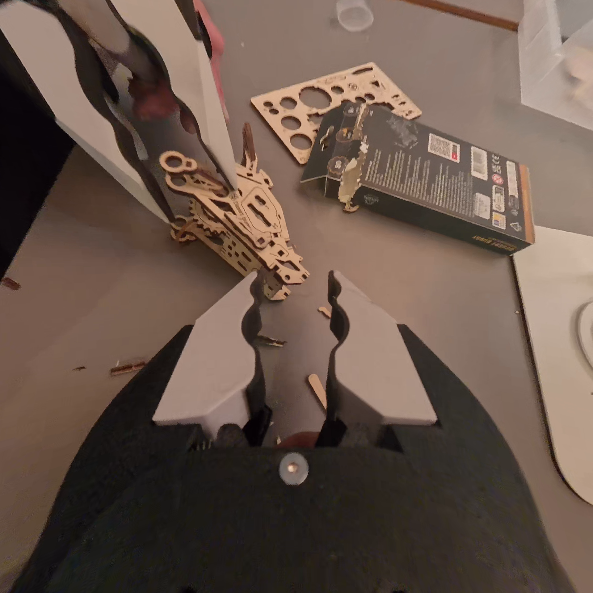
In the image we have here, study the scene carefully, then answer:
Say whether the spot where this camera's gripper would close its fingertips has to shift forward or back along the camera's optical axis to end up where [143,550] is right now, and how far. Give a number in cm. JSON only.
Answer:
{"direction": "back", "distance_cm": 11.3}

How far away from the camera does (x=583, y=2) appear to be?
0.34 metres

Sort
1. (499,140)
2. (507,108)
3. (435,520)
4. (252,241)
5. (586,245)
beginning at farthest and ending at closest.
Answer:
(507,108), (499,140), (586,245), (252,241), (435,520)

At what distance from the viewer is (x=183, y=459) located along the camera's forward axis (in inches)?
1.98

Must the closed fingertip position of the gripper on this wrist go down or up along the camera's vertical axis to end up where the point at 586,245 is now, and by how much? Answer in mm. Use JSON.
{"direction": "up", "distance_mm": 35}

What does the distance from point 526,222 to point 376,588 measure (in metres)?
0.28

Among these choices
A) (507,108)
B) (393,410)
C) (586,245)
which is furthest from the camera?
(507,108)

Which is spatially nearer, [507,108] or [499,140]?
[499,140]

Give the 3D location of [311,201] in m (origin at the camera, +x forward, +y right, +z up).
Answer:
(0.220, 0.013, 0.084)

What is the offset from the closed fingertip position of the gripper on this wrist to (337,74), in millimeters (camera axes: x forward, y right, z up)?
(123, 44, 230)

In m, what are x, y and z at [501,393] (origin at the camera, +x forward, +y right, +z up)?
(0.187, 0.154, -0.073)

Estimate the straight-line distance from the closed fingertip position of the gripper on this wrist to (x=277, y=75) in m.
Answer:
0.25

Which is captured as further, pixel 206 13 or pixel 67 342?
pixel 206 13

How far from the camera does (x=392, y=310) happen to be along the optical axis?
197 mm

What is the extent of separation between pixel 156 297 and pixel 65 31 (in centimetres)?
13.4

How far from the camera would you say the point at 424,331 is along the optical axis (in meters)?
0.20

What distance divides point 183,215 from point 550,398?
0.31 m

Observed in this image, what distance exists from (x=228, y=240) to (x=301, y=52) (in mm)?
275

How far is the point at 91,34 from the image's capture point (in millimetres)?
135

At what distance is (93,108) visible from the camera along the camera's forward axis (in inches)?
4.72

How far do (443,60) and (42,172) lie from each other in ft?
1.50

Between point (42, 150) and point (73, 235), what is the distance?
3.33 inches

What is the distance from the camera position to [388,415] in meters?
0.06

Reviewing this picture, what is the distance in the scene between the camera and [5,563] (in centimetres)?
12.2

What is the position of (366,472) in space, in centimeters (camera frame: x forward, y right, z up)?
(4.9, 1.4, -3.5)

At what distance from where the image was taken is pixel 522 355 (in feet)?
0.66

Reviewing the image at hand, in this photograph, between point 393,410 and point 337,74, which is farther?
point 337,74
